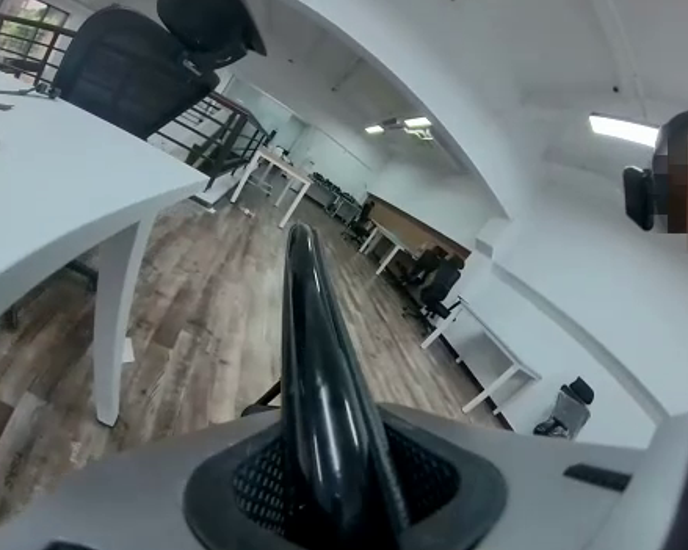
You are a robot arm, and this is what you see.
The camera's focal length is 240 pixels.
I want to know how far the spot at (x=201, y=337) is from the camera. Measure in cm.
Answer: That's 94.5cm.
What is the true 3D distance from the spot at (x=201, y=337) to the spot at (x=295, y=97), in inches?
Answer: About 241.4in apart.
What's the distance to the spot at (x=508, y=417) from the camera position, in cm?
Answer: 222.7cm, roughly.
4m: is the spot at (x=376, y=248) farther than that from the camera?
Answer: yes
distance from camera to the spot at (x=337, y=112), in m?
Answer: 5.270m from the camera.
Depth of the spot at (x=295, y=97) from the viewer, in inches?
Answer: 195.7in or so.
